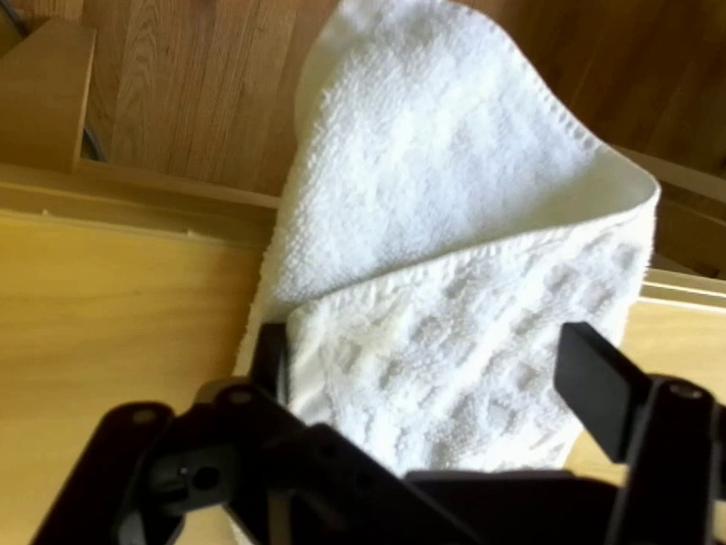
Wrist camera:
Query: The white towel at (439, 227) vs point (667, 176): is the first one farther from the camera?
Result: no
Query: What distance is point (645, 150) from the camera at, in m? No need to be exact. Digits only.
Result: 1.22
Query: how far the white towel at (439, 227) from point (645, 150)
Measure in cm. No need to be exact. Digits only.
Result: 121
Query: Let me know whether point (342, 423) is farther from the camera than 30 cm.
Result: no
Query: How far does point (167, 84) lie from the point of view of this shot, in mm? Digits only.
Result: 846
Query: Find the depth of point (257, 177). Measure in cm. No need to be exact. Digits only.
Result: 96
